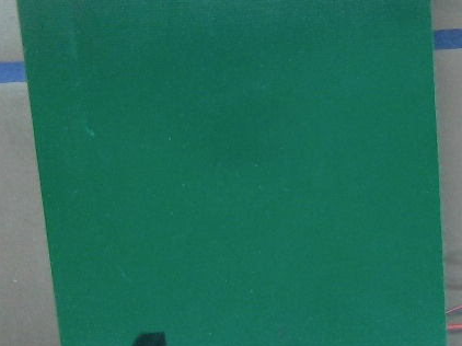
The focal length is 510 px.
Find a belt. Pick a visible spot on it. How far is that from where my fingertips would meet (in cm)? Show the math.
Where the fingertips would meet: pixel (317, 342), depth ~ 16.0 cm
Belt: pixel (233, 114), depth ~ 18.7 cm
Ahead = object depth - fingertip depth = 18.7 - 16.0 = 2.7 cm
Right of the fingertips ~ -2.9 cm
Down from the fingertips ~ -7.4 cm
Straight-line distance = sqrt(ahead**2 + right**2 + down**2) = sqrt(2.7**2 + (-2.9)**2 + (-7.4)**2) = 8.4 cm
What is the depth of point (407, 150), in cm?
18.9
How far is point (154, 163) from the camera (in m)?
0.19
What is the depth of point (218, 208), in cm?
19.0
